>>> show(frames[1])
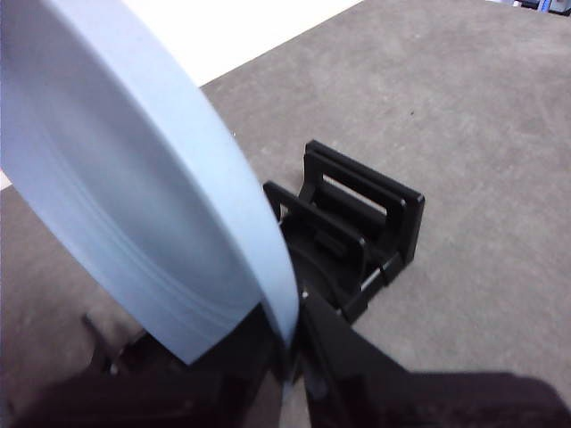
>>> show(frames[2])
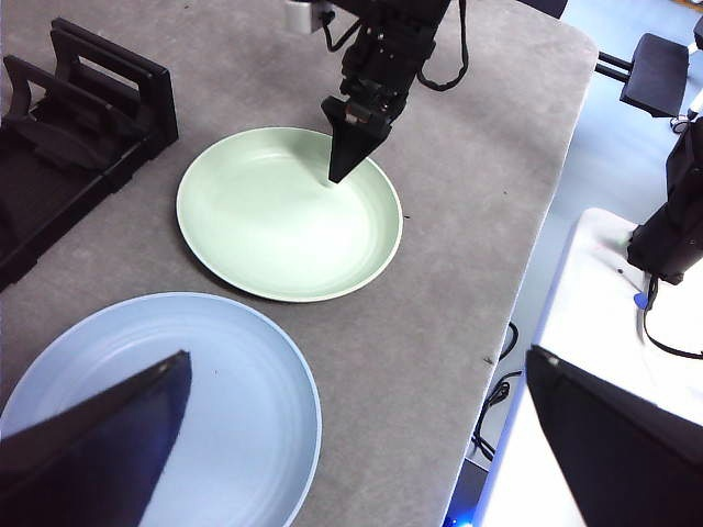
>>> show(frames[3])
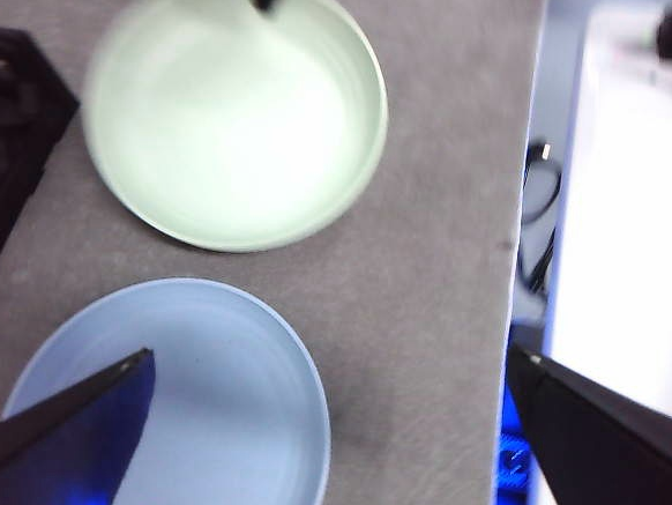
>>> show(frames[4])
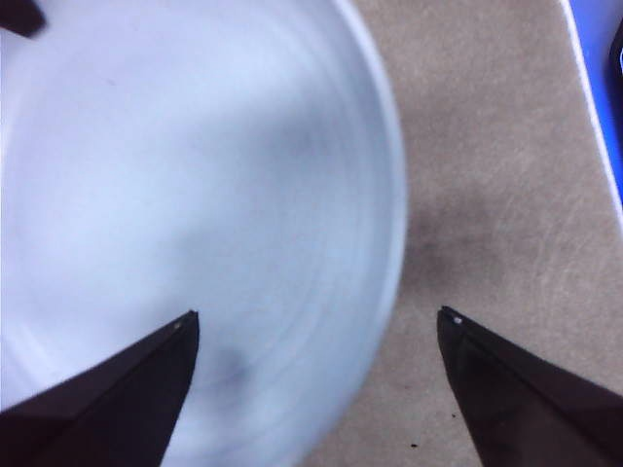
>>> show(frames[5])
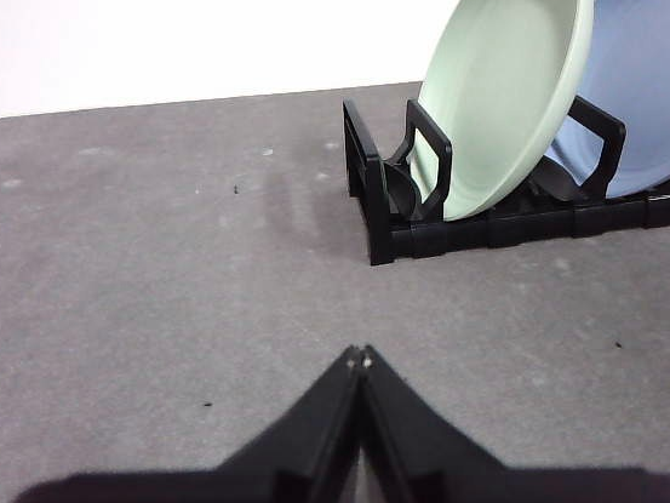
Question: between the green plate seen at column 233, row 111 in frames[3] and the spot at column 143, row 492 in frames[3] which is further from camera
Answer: the green plate seen at column 233, row 111 in frames[3]

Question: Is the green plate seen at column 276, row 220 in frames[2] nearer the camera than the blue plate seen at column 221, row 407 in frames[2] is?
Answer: nope

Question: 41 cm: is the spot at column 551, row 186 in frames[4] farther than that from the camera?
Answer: nope

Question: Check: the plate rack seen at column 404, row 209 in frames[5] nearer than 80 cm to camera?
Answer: yep

